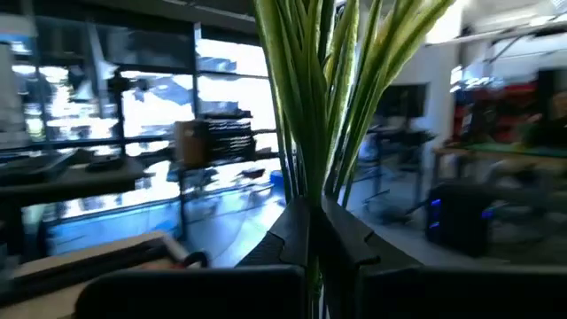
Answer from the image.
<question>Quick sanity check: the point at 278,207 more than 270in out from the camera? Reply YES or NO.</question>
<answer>NO</answer>
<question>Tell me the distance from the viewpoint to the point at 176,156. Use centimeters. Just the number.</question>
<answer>245.1</answer>
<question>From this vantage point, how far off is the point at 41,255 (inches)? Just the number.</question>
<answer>33.3</answer>
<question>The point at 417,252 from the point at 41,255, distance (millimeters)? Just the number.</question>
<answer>2529</answer>
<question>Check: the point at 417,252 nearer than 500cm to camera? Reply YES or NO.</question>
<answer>YES</answer>
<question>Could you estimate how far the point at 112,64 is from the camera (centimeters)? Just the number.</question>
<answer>309.9</answer>
